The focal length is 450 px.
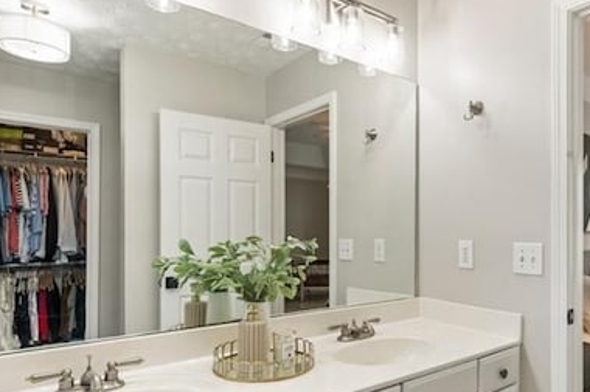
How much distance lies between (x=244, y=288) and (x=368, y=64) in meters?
1.16

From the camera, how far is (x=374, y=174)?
2109mm

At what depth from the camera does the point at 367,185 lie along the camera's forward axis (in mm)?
2089

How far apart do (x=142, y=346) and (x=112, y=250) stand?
12.5 inches

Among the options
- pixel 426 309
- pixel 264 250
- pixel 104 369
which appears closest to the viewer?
pixel 104 369

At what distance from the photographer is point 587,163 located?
321 centimetres

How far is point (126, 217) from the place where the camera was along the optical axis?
1.57 m

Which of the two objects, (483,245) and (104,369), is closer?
(104,369)

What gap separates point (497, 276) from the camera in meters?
1.74

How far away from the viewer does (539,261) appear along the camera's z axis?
5.17 feet

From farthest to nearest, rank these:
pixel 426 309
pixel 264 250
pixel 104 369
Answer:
pixel 426 309, pixel 264 250, pixel 104 369

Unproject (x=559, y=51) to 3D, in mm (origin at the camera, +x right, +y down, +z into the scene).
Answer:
(974, -532, 1572)

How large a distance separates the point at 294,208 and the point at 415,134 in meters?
0.74

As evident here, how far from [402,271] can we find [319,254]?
47 centimetres

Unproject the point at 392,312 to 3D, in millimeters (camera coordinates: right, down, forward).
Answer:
(452, 540, 2016)

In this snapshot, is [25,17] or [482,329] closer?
[25,17]

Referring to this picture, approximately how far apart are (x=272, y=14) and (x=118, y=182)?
823 mm

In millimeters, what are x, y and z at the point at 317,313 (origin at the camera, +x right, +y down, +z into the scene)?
(99, 486, 1837)

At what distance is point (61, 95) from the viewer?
58.8 inches

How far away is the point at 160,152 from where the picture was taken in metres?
1.64

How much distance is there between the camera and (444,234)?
6.54 ft

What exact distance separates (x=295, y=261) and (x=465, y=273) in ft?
2.44

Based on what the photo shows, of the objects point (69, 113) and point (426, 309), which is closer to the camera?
point (69, 113)
